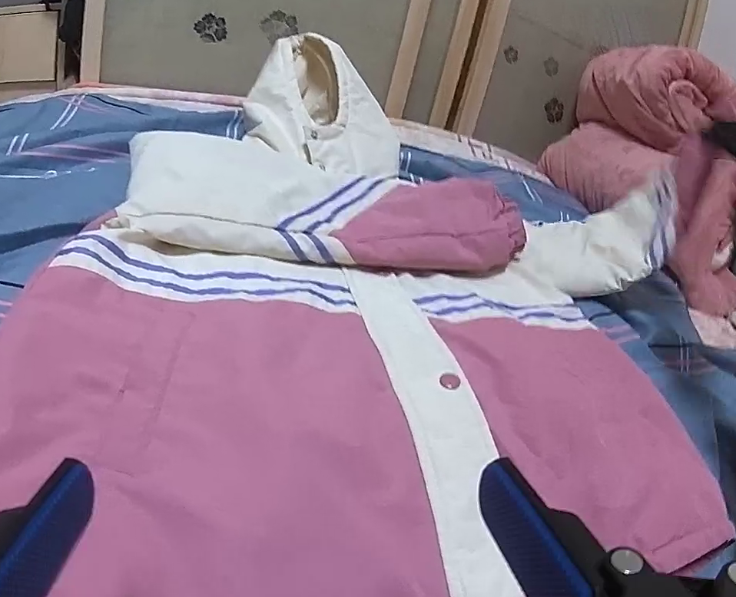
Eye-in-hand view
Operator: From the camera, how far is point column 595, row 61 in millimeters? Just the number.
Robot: 1049
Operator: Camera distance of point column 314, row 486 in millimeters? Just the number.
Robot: 221
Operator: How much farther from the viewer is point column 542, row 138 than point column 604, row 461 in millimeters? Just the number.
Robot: 1056
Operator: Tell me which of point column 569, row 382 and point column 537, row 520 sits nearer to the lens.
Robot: point column 537, row 520
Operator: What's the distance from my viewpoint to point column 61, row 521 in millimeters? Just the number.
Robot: 77
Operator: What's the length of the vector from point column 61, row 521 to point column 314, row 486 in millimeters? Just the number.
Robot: 156
